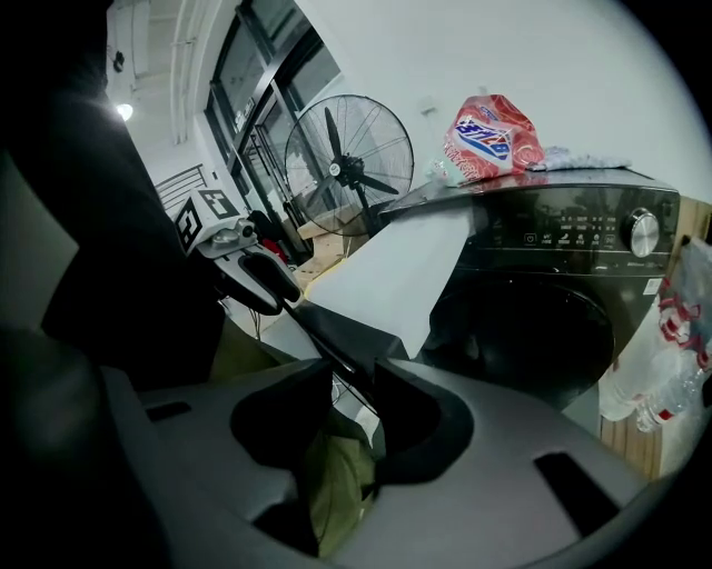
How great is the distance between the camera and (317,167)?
1.617 meters

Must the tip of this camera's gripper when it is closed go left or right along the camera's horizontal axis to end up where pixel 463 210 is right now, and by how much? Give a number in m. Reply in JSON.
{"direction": "right", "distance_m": 0.191}

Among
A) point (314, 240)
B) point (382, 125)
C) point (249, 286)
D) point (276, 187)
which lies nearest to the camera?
point (249, 286)

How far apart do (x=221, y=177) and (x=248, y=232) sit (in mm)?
4408

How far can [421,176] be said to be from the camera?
2.879 feet

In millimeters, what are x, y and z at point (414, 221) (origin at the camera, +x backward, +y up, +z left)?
(-321, 117, -119)

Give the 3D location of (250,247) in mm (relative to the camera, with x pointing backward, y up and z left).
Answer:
(-231, 49, 161)

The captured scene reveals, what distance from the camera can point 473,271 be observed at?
0.279 meters

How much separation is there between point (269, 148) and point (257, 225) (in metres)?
1.347

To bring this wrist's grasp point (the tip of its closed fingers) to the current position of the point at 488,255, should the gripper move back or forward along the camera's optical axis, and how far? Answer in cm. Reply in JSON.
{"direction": "forward", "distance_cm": 13.8}

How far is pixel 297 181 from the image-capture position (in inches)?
76.92

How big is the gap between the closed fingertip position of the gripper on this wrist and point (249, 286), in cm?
14.5

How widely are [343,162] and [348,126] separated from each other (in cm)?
21.2

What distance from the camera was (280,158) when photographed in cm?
189.4

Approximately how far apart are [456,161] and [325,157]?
174.2cm

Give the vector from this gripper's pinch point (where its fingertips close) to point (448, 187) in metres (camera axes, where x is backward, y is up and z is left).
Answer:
(-0.220, 0.264, -0.220)

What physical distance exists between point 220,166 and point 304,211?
9.349 feet

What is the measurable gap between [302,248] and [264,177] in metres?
1.402

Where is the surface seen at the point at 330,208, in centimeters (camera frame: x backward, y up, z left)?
(-187.0, 83.5, 28.9)

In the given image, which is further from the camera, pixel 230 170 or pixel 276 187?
pixel 230 170

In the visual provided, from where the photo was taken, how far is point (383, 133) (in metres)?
0.658

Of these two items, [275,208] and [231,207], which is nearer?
[231,207]

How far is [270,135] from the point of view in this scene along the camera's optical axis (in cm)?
173.4

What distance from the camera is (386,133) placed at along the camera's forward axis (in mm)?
650

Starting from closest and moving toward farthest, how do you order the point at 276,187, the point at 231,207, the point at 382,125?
the point at 231,207
the point at 382,125
the point at 276,187

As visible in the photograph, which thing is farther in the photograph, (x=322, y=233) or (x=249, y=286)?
(x=322, y=233)

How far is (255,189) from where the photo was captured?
260.9cm
